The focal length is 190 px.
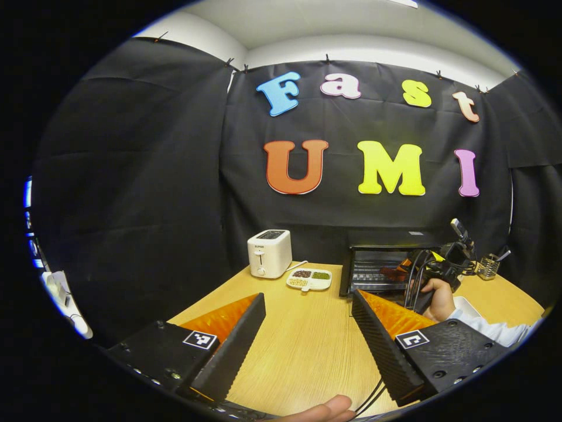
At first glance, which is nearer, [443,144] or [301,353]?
[301,353]

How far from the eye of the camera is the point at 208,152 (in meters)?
0.78

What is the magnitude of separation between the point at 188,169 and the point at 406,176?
3.206ft

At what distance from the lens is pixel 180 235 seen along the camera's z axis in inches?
27.80

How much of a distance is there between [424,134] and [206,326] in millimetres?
1116

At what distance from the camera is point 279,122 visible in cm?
87.0

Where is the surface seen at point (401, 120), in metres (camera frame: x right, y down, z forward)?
(0.600, -0.547, 0.712)

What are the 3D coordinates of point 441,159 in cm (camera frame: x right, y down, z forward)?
(79.1, -31.2, 65.2)

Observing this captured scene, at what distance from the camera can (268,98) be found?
862mm

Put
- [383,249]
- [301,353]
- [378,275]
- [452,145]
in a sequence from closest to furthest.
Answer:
[301,353]
[383,249]
[378,275]
[452,145]

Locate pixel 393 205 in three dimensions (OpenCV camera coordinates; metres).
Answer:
(0.504, -0.031, 0.732)

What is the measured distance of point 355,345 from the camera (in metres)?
0.28

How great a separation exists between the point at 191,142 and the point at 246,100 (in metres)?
0.42

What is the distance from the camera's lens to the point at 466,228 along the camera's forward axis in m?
0.59

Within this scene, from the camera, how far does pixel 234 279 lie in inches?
24.69

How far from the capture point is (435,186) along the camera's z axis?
0.66 meters

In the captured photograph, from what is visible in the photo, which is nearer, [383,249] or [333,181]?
[383,249]

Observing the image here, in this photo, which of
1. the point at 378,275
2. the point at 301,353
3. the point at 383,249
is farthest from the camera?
the point at 378,275

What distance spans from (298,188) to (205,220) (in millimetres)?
457

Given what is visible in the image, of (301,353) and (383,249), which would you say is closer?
(301,353)

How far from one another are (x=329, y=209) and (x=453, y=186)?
66.4 cm

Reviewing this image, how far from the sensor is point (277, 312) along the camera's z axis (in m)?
0.44

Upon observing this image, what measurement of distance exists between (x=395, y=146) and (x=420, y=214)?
40.3cm
